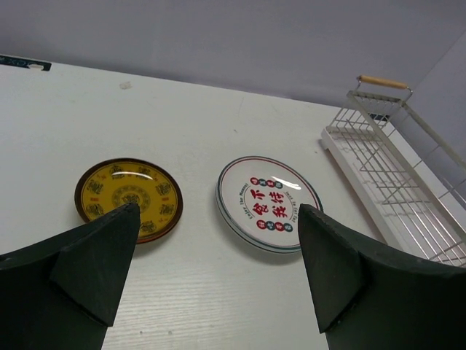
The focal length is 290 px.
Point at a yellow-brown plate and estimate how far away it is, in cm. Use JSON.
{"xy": [113, 182], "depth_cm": 43.9}
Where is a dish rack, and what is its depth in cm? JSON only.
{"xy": [416, 209], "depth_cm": 64.8}
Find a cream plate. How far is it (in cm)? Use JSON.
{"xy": [261, 192], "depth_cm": 52.4}
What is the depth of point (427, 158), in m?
0.86
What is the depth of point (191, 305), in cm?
37.6
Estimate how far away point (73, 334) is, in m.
0.09
